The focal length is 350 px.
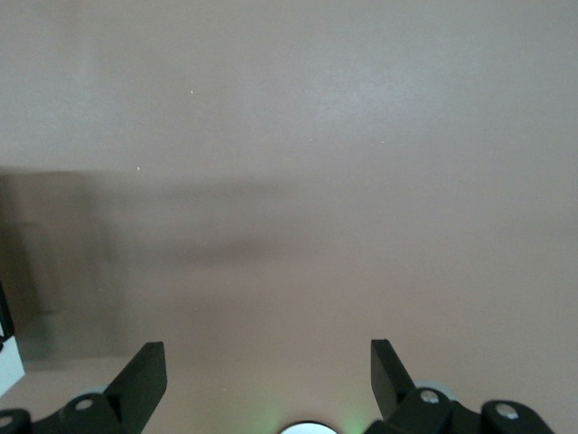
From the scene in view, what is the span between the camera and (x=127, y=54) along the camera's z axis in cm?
53.5

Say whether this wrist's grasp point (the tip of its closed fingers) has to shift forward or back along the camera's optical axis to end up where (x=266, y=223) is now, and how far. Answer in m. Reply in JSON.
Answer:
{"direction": "forward", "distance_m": 0.425}

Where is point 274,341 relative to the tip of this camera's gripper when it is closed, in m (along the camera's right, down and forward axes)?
(-0.021, 0.166, 0.478)

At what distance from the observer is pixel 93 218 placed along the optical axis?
601mm

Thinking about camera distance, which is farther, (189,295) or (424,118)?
(189,295)

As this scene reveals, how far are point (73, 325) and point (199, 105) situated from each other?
47.5 centimetres

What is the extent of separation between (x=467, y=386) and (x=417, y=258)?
0.907ft

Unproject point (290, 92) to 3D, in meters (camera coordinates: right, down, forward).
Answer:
(-0.001, -0.194, 0.538)

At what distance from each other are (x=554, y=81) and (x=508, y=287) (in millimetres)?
332

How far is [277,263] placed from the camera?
605 mm

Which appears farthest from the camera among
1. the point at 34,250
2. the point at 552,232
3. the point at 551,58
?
the point at 34,250

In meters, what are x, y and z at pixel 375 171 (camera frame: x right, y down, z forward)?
(0.134, -0.075, 0.560)

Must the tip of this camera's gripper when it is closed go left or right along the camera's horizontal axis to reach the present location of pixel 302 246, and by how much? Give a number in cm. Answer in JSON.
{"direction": "right", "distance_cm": 2.9}

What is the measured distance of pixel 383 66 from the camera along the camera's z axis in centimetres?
52.2

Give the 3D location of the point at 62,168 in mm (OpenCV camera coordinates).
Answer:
(-384, -84, 582)

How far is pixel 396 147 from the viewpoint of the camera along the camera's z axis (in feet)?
1.80

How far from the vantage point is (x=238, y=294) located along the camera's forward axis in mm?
622

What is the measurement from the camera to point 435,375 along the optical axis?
2.111 ft

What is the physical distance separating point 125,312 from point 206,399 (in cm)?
23.1

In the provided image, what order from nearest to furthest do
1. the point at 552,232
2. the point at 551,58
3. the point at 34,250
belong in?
1. the point at 551,58
2. the point at 552,232
3. the point at 34,250

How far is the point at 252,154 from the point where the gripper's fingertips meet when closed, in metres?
0.43

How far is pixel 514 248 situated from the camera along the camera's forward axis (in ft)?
1.90

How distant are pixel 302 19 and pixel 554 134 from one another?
0.42 metres

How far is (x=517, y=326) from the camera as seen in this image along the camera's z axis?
0.61 meters

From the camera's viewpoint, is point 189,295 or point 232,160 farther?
point 189,295

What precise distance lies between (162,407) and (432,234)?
61.1 centimetres

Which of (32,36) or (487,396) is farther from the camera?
(487,396)
